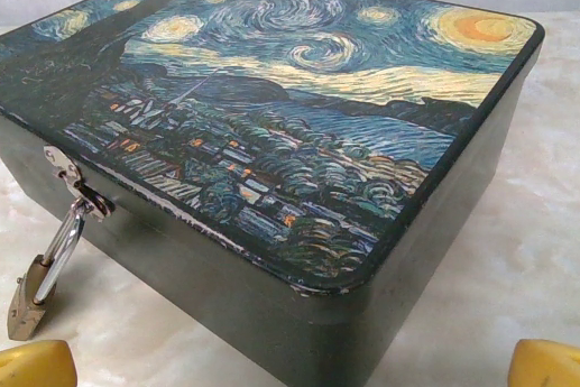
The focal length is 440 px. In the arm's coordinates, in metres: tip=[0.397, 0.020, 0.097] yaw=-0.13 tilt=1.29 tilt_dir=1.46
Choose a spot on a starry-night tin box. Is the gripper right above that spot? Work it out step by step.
Starry-night tin box: at (302, 91)
Spot straight below the gripper: below the picture
Offset right in the picture ≈ 0.005 m
Offset up in the picture ≈ 0.109 m
Picture right, in the arm's axes = (cos(yaw), sin(yaw)) = (cos(-0.13), sin(-0.13)) = (0.992, -0.130)
Picture up, in the arm's axes = (-sin(yaw), cos(yaw)) = (0.130, 0.992)
Move = offset right × picture right + offset up × picture up = 0.005 × (0.992, -0.130) + 0.109 × (0.130, 0.992) = (0.019, 0.107) m
Goal = tip + move = (0.397, 0.020) + (0.019, 0.107) = (0.416, 0.127) m
Distance to move = √(0.019² + 0.107²) = 0.109 m
Lined up (within 0.02 m)? 0.109 ≥ 0.02, so no
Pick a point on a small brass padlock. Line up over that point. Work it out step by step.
Small brass padlock: at (29, 298)
Spot straight below the gripper: below the picture
Offset right in the picture ≈ -0.119 m
Offset up in the picture ≈ 0.066 m
Picture right, in the arm's axes = (cos(yaw), sin(yaw)) = (cos(-0.13), sin(-0.13)) = (0.992, -0.130)
Picture up, in the arm's axes = (-sin(yaw), cos(yaw)) = (0.130, 0.992)
Move = offset right × picture right + offset up × picture up = -0.119 × (0.992, -0.130) + 0.066 × (0.130, 0.992) = (-0.109, 0.081) m
Goal = tip + move = (0.397, 0.020) + (-0.109, 0.081) = (0.288, 0.101) m
Distance to move = √((-0.109)² + 0.081²) = 0.136 m
Already lined up (within 0.02 m)? 0.136 ≥ 0.02, so no
